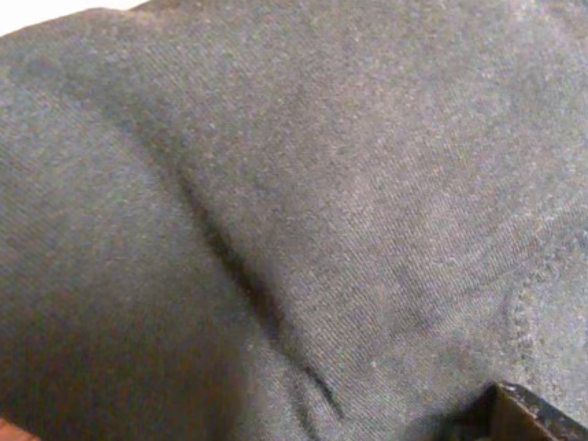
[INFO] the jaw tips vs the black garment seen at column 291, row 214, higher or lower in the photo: lower
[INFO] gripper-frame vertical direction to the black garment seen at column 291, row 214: up
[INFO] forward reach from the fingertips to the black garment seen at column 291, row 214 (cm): 1.7
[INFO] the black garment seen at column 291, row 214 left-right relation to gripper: left
